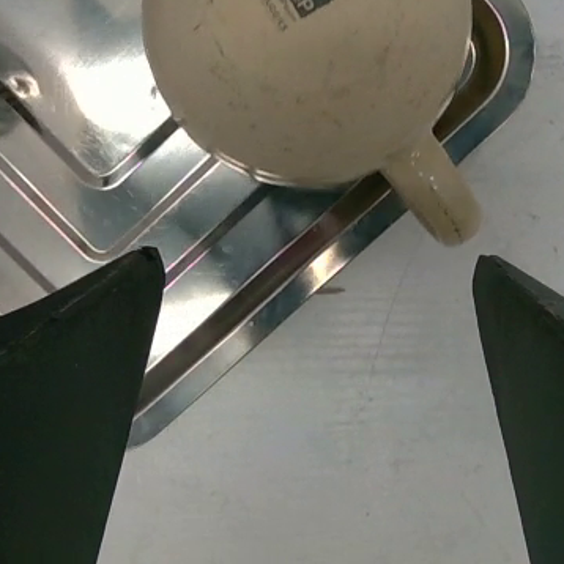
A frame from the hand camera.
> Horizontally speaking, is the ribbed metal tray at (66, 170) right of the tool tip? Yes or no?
No.
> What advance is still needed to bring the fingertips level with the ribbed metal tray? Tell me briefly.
Approx. 3 inches.
